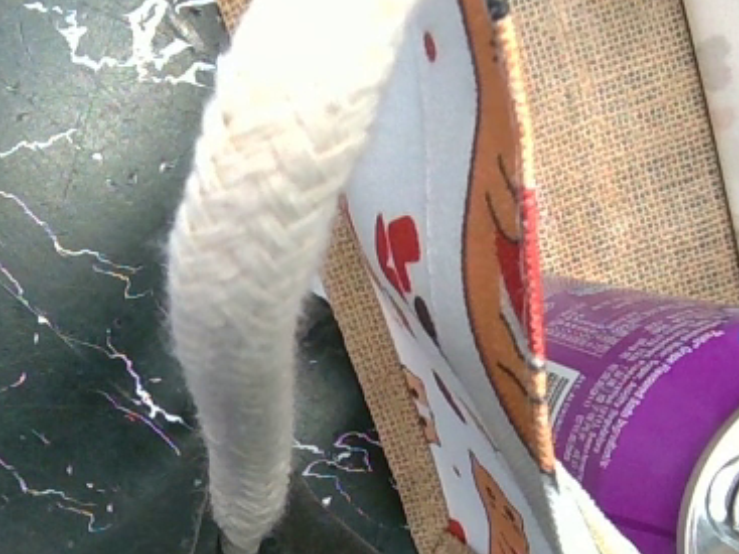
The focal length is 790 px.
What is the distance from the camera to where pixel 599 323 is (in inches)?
7.04

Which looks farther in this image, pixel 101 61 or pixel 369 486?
pixel 369 486

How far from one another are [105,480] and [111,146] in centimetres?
9.5

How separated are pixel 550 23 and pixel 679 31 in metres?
0.041

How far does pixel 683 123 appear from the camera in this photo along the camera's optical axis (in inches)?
10.02

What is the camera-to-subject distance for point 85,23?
20.6 centimetres

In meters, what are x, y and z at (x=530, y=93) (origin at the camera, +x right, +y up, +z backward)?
(0.045, 0.052, -0.240)

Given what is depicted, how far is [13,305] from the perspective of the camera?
0.207 meters

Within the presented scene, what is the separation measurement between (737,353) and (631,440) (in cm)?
2.3

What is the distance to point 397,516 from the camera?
245 mm

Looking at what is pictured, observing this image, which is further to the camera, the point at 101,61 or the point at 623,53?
the point at 623,53

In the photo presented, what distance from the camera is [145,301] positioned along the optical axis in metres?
0.217

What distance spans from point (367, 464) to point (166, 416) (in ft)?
0.208

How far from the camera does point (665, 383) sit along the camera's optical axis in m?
0.149

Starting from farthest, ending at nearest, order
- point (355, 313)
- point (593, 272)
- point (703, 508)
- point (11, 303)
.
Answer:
point (593, 272) > point (355, 313) > point (11, 303) > point (703, 508)

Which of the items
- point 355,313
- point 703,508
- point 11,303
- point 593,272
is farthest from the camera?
point 593,272

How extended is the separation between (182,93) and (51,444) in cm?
10.5

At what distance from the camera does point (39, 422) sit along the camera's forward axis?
0.694 ft

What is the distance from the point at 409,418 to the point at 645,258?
0.291 feet

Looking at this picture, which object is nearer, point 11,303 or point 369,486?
point 11,303

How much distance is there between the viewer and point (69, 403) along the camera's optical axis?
21.3 centimetres

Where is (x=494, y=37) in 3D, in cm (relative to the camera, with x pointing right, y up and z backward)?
(1.2, 2.3, -8.2)

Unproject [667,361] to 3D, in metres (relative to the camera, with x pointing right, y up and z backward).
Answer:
(0.054, -0.016, -0.153)
